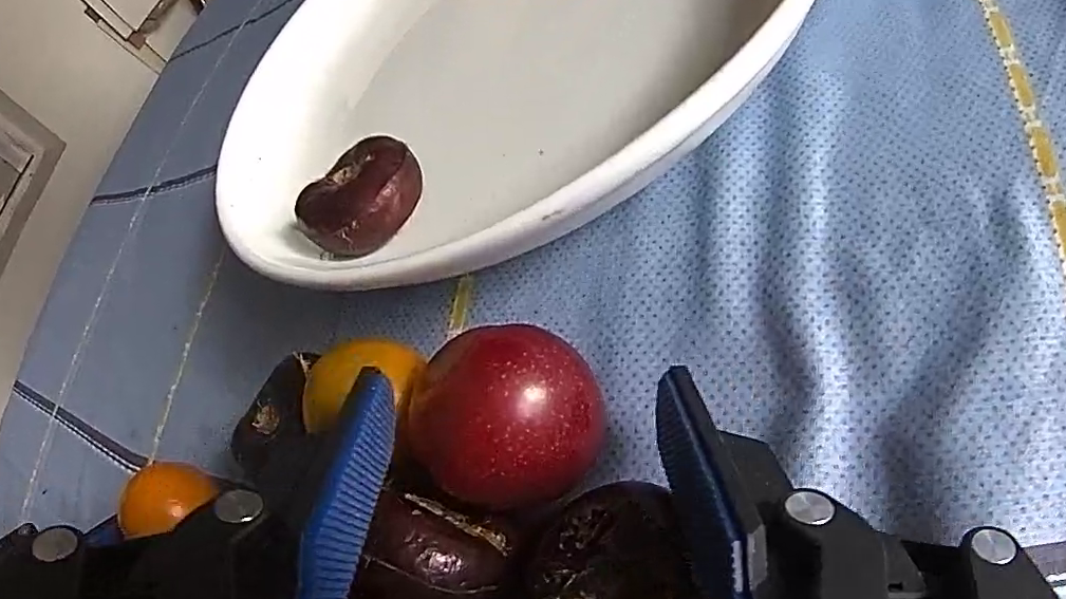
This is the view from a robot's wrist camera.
Hey, how wide's the dark chestnut?
4.1 centimeters or so.

Tell me how far into the scene the white oval plate sits, measured from the camera.
Maybe 12.5 centimeters.

Ignore everything else; how wide is the red fruit?
Somewhere near 3.9 centimeters.

I want to know how far the red fruit is from the camera.
About 11.6 centimeters.

How much is the distance from the dark chestnut at pixel (359, 193) to the red fruit at pixel (508, 413)?
They're about 9.2 centimeters apart.

